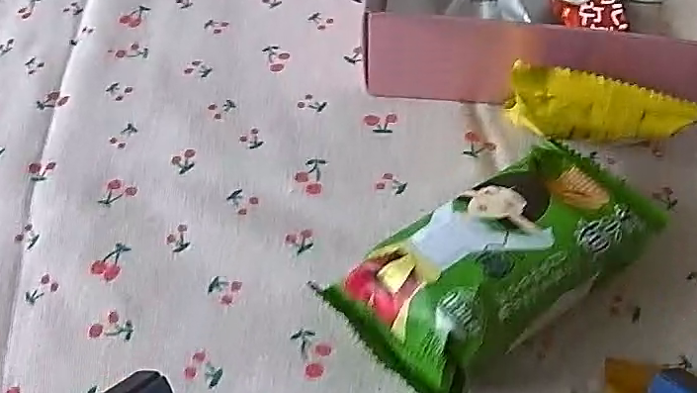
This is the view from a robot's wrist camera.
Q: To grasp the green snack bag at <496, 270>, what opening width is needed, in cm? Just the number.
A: 4.9
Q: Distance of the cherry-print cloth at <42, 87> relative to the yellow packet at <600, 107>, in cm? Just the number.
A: 26.0
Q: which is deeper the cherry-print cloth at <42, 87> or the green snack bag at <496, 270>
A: cherry-print cloth
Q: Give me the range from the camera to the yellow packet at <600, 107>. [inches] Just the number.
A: 9.5
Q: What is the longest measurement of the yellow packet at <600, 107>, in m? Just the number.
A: 0.064
